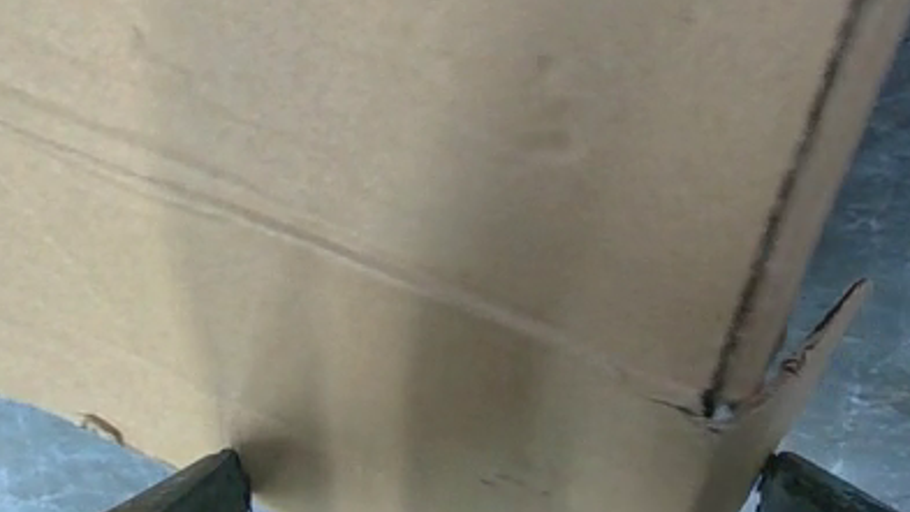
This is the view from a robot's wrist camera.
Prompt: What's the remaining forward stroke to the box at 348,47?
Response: 1.3 centimetres along the approach axis.

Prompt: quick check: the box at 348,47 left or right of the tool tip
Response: I'm going with left.

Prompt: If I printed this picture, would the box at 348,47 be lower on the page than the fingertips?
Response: No.

